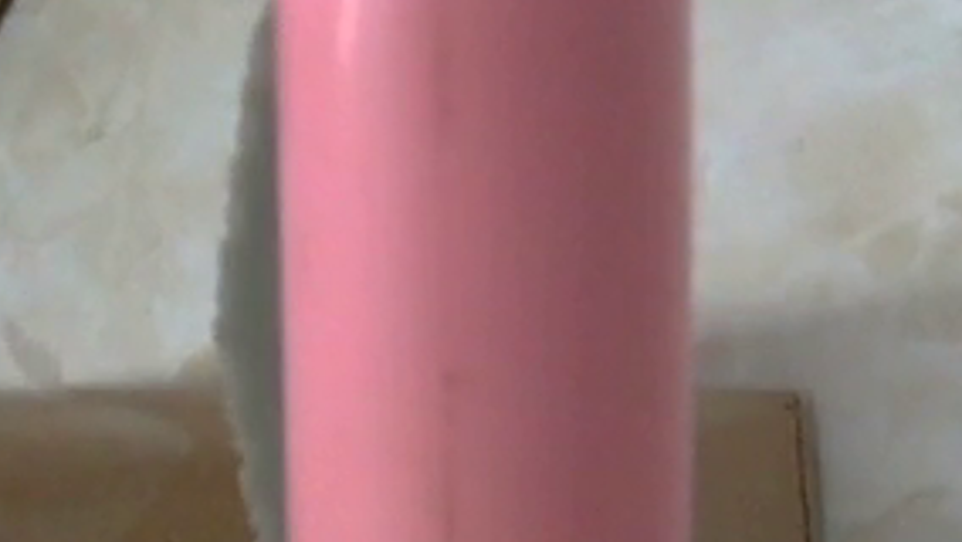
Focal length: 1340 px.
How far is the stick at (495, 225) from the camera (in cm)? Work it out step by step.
True size: about 1.5 cm
Opposite edges: (282, 230), (688, 222)
Size in pixels = sqrt((688 - 282)^2 + (230 - 222)^2) = 406 px
Distance from the camera = focal length * true size / size in pixels = 1340 * 1.5 / 406 = 5.0 cm
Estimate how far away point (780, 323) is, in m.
0.22
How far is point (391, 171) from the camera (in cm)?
4.7
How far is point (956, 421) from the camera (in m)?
0.20
